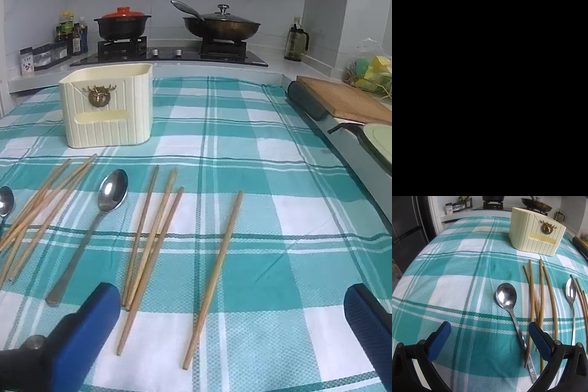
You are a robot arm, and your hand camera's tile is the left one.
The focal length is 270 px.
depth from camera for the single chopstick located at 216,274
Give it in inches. 9.7 in from the camera.
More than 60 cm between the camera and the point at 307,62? Yep
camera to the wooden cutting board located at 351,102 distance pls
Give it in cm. About 51.3 cm from the camera.
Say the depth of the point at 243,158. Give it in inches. The depth is 17.0 in.
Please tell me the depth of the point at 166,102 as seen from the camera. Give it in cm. Maybe 64.5 cm.
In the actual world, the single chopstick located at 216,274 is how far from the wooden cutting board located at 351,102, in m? It's about 0.511 m.
